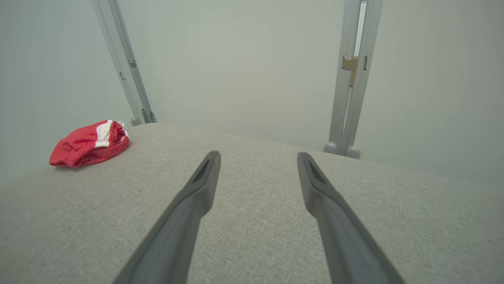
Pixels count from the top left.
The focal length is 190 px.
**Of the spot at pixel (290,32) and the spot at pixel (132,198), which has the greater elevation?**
the spot at pixel (290,32)

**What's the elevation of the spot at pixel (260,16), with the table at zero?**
0.259 meters

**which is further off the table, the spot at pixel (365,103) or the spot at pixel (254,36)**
the spot at pixel (254,36)

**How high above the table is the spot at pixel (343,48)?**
0.165 meters

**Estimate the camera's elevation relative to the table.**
0.178 meters

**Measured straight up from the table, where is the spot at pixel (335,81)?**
0.079 meters

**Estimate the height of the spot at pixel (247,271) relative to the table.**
0.000 meters

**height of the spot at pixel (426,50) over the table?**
0.159 meters

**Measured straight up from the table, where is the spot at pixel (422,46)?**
0.167 meters

